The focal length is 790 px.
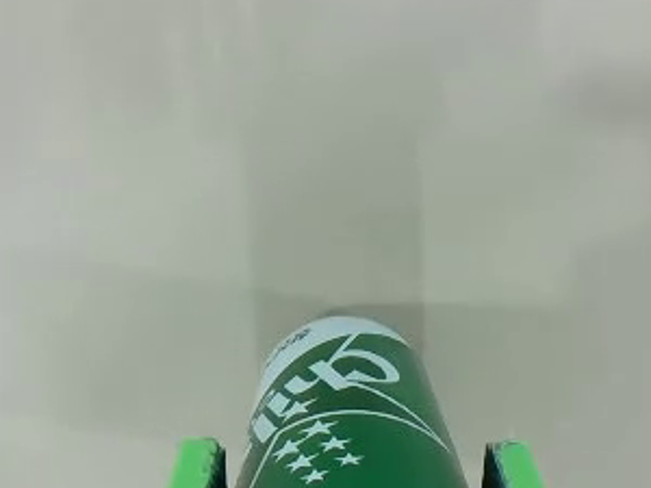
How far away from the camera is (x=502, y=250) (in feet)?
0.816

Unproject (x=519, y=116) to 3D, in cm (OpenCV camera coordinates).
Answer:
(6.2, -4.1, 24.6)

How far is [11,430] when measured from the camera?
24.9 cm

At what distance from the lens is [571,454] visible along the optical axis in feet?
0.831

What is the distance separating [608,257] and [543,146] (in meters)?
0.043

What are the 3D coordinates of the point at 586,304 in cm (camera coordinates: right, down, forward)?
(8.6, 1.9, 25.0)

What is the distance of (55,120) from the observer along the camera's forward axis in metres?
0.243

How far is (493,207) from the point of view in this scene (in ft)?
0.813

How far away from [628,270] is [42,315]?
0.194 m

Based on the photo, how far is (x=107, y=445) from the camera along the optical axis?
9.85 inches

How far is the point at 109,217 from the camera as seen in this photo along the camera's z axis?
245mm

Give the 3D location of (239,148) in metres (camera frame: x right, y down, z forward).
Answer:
(-0.027, -0.030, 0.245)

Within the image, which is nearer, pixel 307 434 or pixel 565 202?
pixel 307 434

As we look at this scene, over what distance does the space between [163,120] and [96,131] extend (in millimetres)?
22

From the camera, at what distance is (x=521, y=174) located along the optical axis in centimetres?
24.7

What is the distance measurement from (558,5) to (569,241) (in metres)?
0.078

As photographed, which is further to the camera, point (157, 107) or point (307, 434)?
point (157, 107)

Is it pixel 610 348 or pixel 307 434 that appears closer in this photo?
pixel 307 434

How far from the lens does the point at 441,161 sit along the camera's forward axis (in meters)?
0.246

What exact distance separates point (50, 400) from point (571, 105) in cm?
19.6

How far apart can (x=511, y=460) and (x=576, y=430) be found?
0.440 ft
